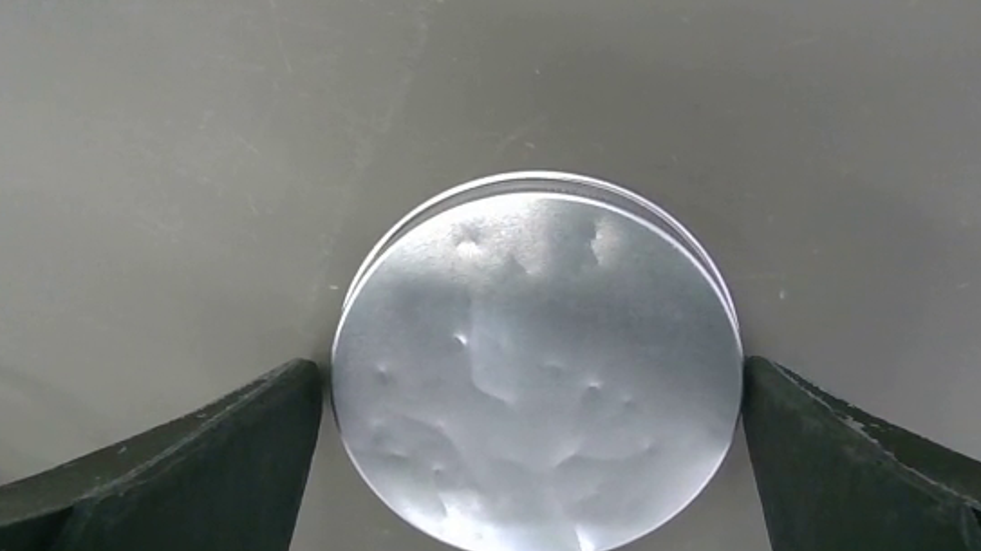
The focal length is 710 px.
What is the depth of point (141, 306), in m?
0.144
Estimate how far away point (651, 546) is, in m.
0.165
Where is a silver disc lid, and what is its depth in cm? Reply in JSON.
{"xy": [537, 374], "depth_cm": 13.9}
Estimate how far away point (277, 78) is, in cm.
12.9
